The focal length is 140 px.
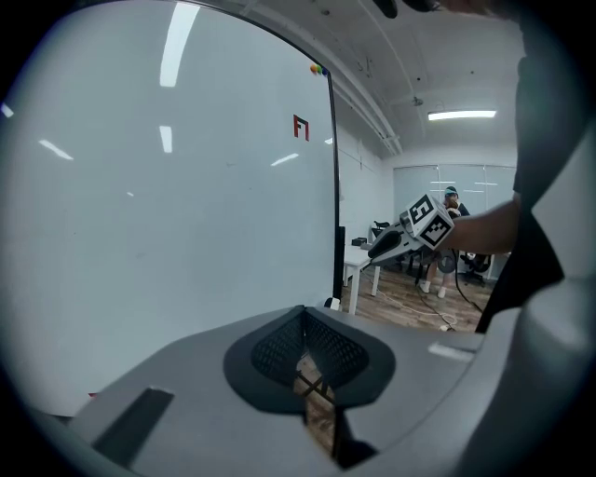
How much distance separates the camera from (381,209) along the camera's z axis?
3.118 meters

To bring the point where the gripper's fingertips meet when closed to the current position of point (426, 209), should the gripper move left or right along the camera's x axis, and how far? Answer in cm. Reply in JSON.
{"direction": "right", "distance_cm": 23.4}

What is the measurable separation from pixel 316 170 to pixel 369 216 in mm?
2727

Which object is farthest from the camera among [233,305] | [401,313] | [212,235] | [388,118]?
[388,118]

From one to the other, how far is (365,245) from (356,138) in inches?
79.58

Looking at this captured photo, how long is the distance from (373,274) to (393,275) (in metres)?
0.405

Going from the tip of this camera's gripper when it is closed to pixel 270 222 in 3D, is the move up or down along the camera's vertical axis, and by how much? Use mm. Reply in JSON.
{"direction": "up", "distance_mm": 82}

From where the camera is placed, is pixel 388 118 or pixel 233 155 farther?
pixel 388 118

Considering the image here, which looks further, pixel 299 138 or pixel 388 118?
pixel 388 118

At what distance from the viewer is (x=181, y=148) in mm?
139

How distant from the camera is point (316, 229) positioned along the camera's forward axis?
1.156 ft

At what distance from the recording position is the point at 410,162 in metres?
2.604

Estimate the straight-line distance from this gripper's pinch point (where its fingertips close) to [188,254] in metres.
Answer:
0.175

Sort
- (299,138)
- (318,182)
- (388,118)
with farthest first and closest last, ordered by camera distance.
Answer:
1. (388,118)
2. (318,182)
3. (299,138)

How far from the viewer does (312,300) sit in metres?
0.374

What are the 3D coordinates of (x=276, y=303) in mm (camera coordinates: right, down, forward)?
(-51, 142, 285)

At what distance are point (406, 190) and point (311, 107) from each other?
11.939 ft

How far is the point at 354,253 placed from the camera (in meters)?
1.494

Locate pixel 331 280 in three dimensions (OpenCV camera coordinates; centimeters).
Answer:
(10.5, 14.0, 43.7)

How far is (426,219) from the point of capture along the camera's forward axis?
0.204m

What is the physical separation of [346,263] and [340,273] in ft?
2.963

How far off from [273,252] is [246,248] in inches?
2.24

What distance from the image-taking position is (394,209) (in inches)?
120.82

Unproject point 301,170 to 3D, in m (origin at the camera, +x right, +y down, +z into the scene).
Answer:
(0.004, -0.151, 0.296)

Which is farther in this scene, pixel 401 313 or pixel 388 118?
pixel 388 118

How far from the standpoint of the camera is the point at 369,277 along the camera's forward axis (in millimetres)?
2479

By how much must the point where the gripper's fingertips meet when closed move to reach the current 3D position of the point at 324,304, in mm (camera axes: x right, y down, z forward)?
(70, 155, 302)
